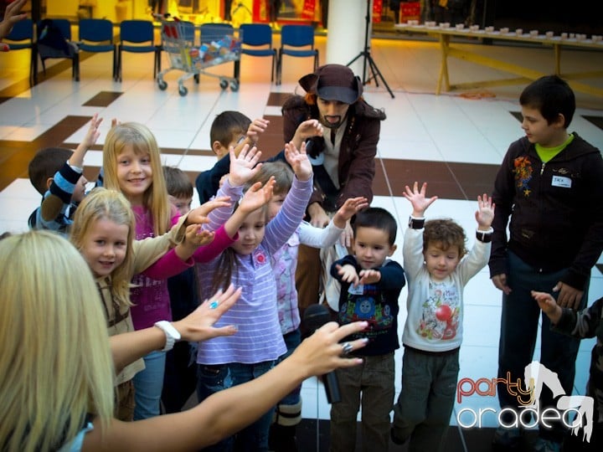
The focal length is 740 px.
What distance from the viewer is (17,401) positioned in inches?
57.1

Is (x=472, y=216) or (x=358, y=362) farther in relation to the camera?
(x=472, y=216)

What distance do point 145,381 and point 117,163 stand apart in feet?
2.67

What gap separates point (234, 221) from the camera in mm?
2420

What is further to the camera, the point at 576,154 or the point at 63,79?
the point at 63,79

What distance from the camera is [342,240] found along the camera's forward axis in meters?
3.09

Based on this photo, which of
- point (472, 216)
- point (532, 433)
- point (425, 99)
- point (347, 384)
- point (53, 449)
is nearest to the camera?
point (53, 449)

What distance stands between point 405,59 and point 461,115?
419cm

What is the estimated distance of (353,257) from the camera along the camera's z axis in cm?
274

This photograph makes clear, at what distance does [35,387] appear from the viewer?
145 centimetres

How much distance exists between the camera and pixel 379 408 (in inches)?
110

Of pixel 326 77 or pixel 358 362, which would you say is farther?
pixel 326 77

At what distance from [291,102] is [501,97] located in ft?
24.9

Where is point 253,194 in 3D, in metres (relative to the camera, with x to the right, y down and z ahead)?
(-0.15, -0.10, 2.39)

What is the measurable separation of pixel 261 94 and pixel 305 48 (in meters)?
3.66

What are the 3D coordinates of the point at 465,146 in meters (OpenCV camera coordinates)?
(1.71, -0.84, 7.79)

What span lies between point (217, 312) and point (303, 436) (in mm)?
1531

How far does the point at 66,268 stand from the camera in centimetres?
150

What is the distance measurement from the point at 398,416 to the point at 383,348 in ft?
0.95

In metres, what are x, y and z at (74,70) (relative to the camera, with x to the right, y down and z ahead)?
(-3.08, -2.10, 10.09)

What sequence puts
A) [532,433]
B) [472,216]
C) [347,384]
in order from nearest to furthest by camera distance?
[347,384], [532,433], [472,216]

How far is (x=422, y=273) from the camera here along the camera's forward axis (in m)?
2.85

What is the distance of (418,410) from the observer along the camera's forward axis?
2787 mm
